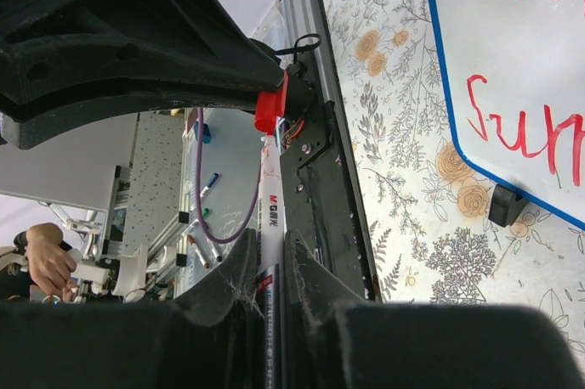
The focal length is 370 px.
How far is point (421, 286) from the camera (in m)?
0.328
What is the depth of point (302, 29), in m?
0.619
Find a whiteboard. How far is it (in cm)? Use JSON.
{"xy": [534, 58], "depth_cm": 18.6}
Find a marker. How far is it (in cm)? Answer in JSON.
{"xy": [191, 239], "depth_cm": 80.7}
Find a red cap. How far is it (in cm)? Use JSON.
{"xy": [271, 100], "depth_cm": 18.8}
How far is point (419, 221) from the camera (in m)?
0.344
